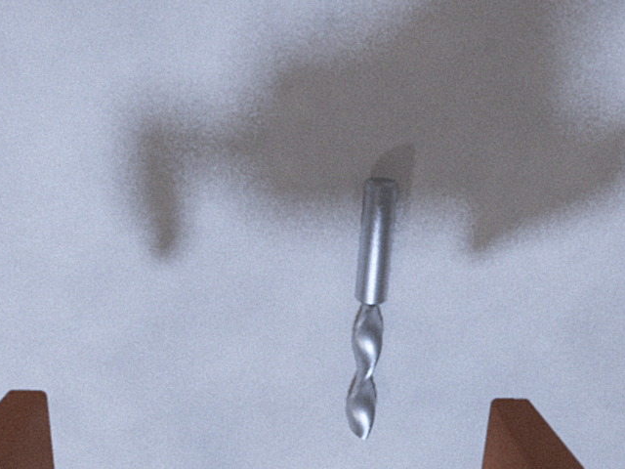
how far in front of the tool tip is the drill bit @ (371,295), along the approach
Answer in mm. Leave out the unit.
82
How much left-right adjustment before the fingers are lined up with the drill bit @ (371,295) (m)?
right by 0.035
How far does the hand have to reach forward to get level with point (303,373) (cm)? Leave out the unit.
9.2
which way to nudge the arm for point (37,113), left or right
left
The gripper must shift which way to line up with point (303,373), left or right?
right
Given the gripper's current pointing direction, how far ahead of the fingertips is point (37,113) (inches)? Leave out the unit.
3.5
